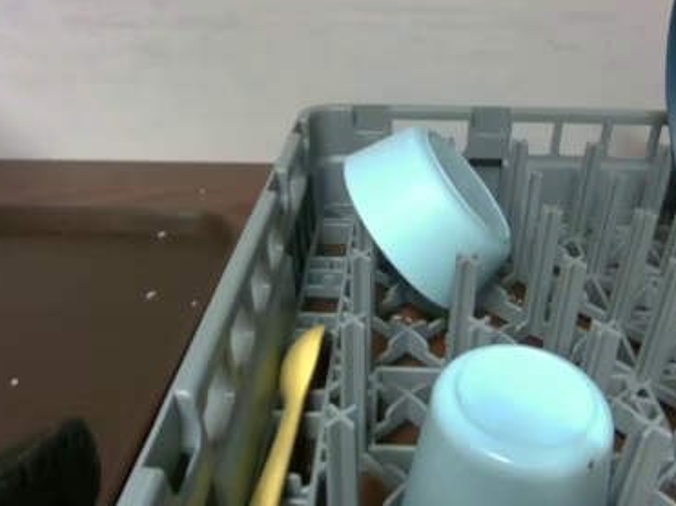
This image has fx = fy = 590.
Query: Need the camera-distance difference: the spot at pixel (70, 319) minus the spot at pixel (137, 437). Measure in millimetres. Roughly is fine. Digits only.
Result: 90
Query: Checking: how far is the spot at pixel (549, 10) from my camera right now in millimetres? Roughly is fine. Digits only.
Result: 526
Query: Looking at this photo, what's the depth of the spot at pixel (276, 323) in millimetres? Roughly is fine. Digits only.
Result: 321
Query: Please estimate how far the spot at pixel (276, 323) lies from the spot at pixel (161, 346). Measure in millimetres. Roughly is fine. Digits only.
Result: 93
Query: What is the distance between the camera and the spot at pixel (219, 46) in millimetres? Roughly is fine. Digits only.
Result: 569
Query: Which is the closer of the two, the spot at pixel (161, 346) or the spot at pixel (511, 381)?
Result: spot at pixel (511, 381)
